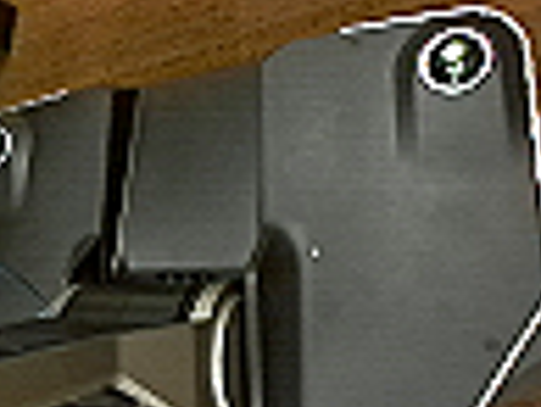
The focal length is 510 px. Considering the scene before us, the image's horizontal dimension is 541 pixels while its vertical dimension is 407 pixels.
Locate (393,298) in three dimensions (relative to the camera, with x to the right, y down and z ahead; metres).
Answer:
(0.101, 0.079, 0.429)

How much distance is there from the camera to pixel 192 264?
52.9 cm

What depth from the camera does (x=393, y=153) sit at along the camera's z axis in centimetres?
45.1

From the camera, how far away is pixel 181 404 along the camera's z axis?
0.351 metres

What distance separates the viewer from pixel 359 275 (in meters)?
0.440

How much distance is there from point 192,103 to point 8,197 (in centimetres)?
26.4

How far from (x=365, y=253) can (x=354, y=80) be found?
0.523ft

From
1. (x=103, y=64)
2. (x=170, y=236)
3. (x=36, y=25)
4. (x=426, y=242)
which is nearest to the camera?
(x=426, y=242)

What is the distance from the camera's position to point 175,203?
0.560m

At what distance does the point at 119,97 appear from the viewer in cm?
59.4

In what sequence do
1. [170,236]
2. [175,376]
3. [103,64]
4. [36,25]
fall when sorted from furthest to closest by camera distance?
[36,25] > [103,64] > [170,236] > [175,376]

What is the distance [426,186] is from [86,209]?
361mm

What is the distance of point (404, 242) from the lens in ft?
1.426

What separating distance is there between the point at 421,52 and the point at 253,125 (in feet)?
0.599

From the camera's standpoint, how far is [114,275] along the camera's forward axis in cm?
56.0

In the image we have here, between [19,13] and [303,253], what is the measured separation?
32.48 inches

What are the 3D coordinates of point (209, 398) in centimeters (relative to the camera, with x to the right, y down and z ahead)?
(-4.7, 14.8, 37.7)

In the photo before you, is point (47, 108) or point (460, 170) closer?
point (460, 170)

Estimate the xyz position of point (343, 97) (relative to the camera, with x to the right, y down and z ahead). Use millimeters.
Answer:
(66, -98, 475)

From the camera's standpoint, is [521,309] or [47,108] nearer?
[521,309]

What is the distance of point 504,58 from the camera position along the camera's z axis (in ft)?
1.422

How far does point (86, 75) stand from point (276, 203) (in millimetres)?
480

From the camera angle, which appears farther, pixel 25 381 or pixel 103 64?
pixel 103 64
